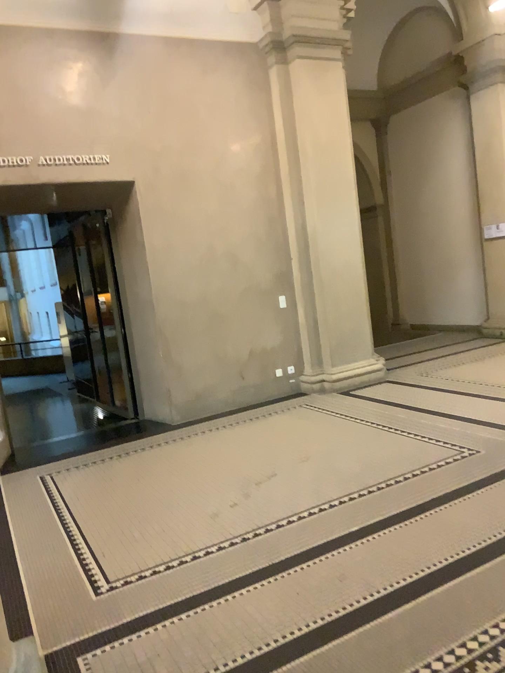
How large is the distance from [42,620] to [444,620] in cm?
188

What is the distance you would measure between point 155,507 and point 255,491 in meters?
0.73

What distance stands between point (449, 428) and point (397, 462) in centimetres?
86

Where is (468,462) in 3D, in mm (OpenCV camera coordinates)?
(1576, 971, 4062)

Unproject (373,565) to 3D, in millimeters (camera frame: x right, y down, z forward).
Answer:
(623, 1204, 2848)

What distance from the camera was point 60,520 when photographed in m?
3.95

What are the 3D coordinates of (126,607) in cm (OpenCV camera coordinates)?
(-62, 138, 277)

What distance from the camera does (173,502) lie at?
160 inches

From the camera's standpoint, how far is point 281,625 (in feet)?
8.03

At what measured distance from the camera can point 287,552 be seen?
312cm

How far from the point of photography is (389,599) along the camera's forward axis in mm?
2541

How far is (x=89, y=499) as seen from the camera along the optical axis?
14.1 feet

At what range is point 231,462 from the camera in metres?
4.77

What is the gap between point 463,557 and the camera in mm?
2832

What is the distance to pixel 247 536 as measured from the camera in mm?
3377
